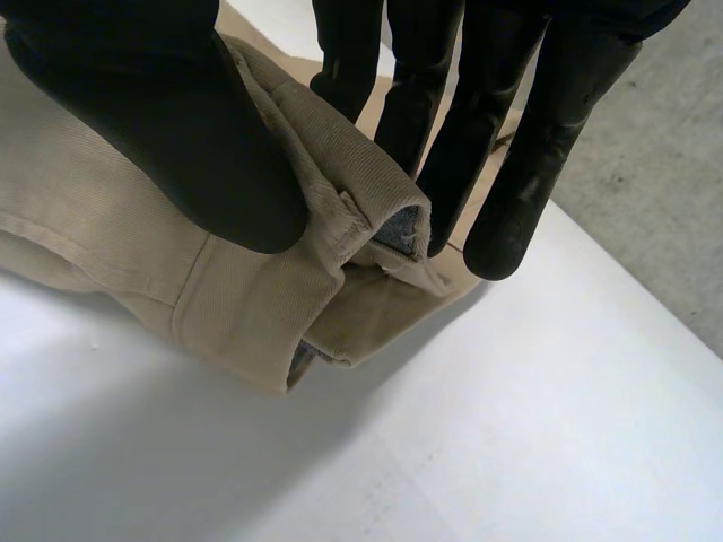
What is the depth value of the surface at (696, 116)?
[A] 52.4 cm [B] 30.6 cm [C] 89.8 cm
A
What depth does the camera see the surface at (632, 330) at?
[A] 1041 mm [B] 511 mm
B
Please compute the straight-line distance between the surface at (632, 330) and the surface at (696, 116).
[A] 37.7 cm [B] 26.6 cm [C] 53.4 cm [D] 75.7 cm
B
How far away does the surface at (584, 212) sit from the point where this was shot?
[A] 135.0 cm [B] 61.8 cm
B
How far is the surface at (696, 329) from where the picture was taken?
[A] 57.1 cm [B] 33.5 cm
A
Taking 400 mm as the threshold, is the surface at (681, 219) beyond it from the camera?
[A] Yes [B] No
A
